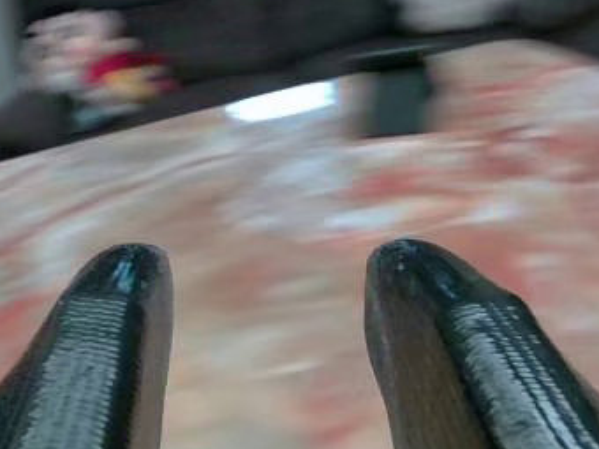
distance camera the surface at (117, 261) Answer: Approximately 86 mm.
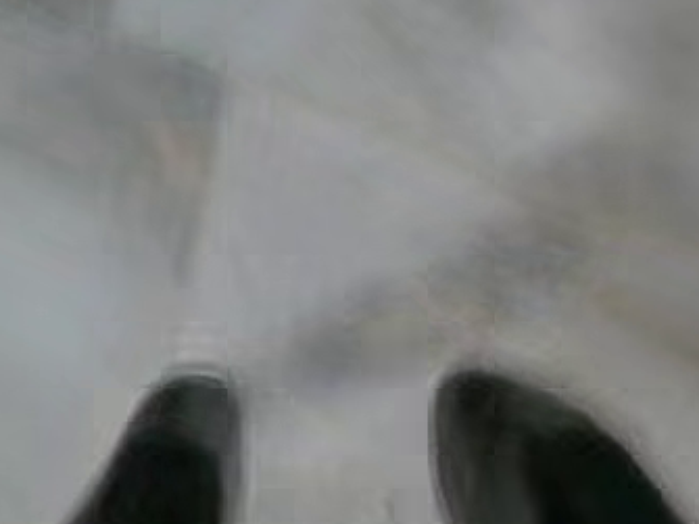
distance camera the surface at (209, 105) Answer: Approximately 783 mm.
